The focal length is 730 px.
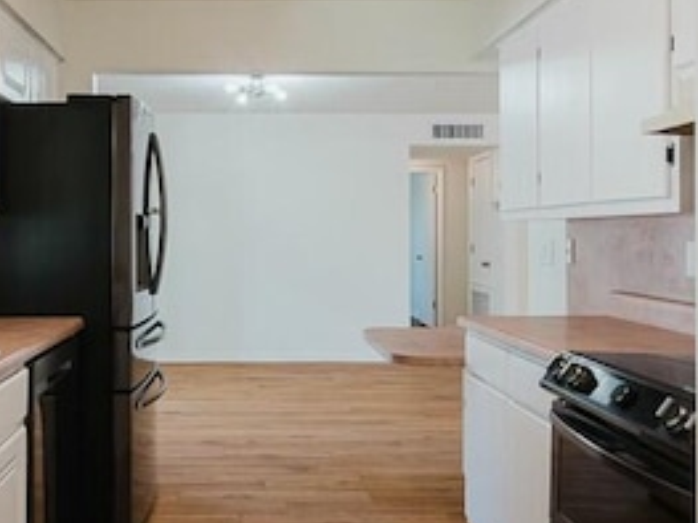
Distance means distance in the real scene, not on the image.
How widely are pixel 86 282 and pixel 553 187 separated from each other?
192 cm

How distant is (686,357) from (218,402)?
12.7 ft

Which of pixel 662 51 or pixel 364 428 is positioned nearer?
pixel 662 51

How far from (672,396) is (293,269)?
5.61m

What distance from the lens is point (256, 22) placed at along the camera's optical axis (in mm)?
3904

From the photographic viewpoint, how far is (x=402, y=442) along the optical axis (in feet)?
15.1

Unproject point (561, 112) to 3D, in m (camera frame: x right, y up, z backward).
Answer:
(0.81, 0.60, -3.07)

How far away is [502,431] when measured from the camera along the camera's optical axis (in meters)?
2.67

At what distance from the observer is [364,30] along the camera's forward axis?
403cm

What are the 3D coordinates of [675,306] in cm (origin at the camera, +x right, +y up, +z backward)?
(110, -15, -278)

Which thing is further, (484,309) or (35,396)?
(484,309)

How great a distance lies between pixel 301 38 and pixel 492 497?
98.2 inches

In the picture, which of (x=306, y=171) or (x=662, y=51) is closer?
(x=662, y=51)

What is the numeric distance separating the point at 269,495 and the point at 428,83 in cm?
359

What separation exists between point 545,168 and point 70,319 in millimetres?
2039

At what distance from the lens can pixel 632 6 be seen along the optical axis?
2.56 meters

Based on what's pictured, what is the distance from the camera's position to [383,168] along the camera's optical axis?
716 cm

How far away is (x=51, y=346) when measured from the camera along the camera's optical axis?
2.29 meters

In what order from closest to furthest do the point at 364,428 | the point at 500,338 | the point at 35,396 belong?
the point at 35,396 < the point at 500,338 < the point at 364,428

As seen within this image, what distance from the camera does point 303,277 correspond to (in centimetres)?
702

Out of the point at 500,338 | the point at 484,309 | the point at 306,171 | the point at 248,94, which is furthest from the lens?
the point at 484,309

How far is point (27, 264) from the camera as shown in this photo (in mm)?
2705

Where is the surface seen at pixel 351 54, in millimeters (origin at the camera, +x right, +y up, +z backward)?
(-15, 1143, -4016)
